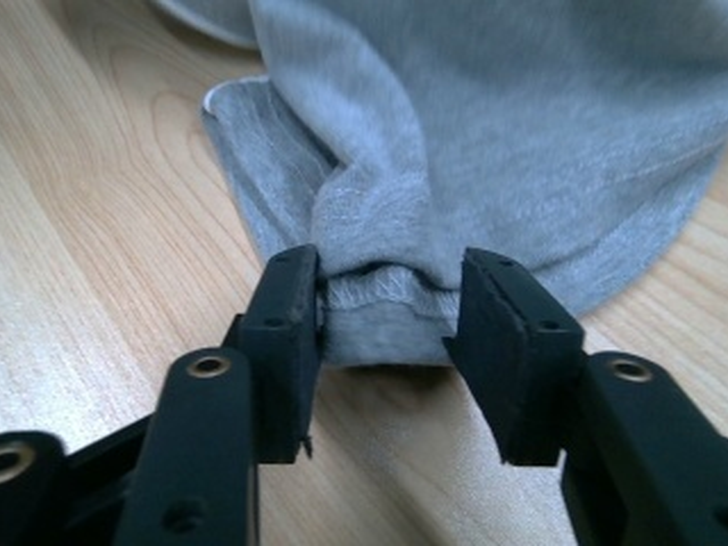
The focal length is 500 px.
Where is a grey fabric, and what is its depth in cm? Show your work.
Position in the image: (513, 128)
Edges: (230, 181), (708, 181)
Size in pixels = 708 − 230 = 478 px
Actual size ≈ 13.5 cm
Distance from the camera = focal length × actual size ÷ size in pixels = 500 × 13.5 ÷ 478 = 14.1 cm
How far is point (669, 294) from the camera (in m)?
0.126
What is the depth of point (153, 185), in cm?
13.8
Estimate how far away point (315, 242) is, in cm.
10.6
